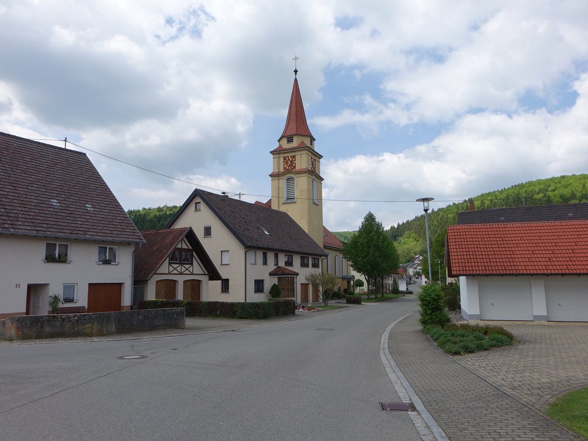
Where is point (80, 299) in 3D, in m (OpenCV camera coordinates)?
(-10.93, 4.05, 22.47)

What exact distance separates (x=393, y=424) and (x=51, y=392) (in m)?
5.83

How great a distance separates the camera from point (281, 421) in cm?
618

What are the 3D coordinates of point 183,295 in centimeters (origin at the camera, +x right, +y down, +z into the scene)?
(-735, 503, 2933)

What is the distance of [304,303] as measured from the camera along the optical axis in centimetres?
4188

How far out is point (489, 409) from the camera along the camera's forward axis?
22.7 feet

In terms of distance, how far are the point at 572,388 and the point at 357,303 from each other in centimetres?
3575

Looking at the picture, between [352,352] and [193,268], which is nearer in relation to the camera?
[352,352]

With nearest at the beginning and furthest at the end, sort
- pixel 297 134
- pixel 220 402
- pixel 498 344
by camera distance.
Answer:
pixel 220 402 → pixel 498 344 → pixel 297 134

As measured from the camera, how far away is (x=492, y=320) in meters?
21.4

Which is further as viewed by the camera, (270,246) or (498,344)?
(270,246)

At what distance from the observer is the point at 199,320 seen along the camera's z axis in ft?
80.4

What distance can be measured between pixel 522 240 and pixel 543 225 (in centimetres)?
194

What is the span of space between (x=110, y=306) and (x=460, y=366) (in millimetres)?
19410

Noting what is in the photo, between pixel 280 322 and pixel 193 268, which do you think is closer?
pixel 280 322

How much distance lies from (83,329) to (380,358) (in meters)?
11.3

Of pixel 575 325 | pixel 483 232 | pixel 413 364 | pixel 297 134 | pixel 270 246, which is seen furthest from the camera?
pixel 297 134

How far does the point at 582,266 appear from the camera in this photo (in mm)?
20094

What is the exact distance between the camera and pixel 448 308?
29703 mm

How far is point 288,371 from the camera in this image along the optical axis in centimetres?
993

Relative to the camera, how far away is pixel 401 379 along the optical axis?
930 centimetres

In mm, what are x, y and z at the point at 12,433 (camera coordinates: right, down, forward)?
(-3559, 2692, 5547)

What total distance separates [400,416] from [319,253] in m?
39.4
